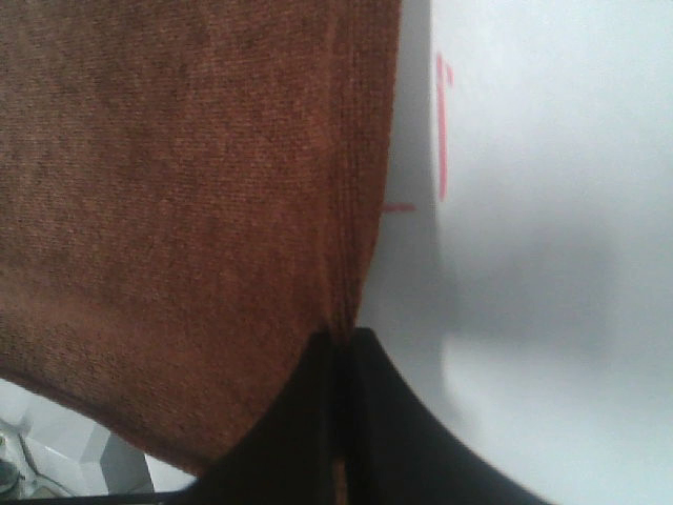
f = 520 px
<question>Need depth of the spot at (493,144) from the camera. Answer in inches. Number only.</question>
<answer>4.7</answer>
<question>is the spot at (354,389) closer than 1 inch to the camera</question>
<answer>no</answer>
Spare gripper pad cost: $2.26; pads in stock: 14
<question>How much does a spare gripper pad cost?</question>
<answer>$2.26</answer>
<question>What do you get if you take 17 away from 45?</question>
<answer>28</answer>
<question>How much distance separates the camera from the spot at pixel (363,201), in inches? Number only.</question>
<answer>5.2</answer>
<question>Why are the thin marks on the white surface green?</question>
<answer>They aren't green; they're red or pinkish.</answer>
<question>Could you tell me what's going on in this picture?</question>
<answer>A close-up shows dark gripper fingers at the edge of a reddish-brown piece of fabric, over a pale surface with a few red marks.</answer>
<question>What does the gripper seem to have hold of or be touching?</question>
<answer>A brown cloth</answer>
